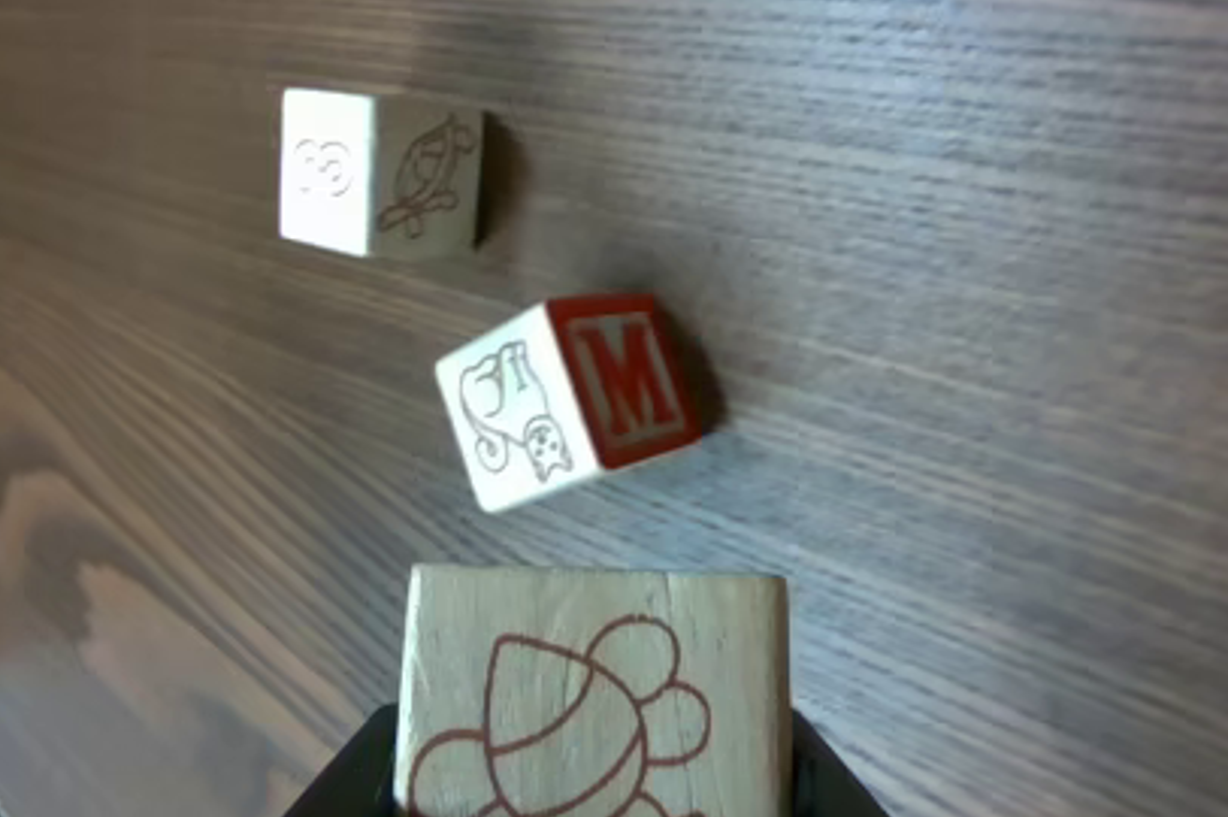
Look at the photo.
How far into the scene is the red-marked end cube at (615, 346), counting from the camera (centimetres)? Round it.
The red-marked end cube at (615, 346) sits about 17 cm away.
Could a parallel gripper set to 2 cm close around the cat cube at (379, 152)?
no
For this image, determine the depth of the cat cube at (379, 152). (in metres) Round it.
About 0.18 m from the camera.
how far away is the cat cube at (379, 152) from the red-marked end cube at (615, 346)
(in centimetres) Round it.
Roughly 6 cm.
